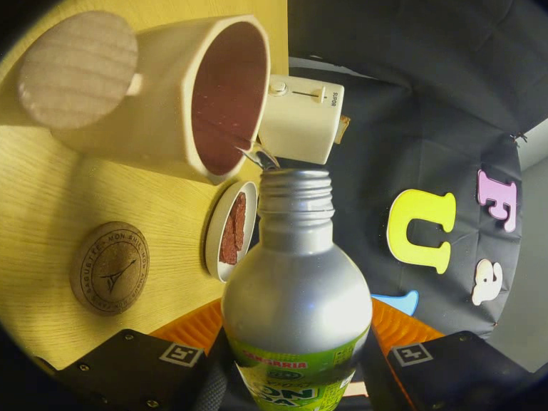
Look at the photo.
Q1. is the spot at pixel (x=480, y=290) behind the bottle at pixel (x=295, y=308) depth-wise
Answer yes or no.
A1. Yes

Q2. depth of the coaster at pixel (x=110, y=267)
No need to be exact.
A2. 14 cm

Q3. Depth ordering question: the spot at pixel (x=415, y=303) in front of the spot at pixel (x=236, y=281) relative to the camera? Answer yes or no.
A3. No

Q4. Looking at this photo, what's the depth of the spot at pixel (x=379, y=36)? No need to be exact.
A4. 57 cm

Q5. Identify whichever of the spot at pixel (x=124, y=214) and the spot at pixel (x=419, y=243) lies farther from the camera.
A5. The spot at pixel (x=419, y=243)

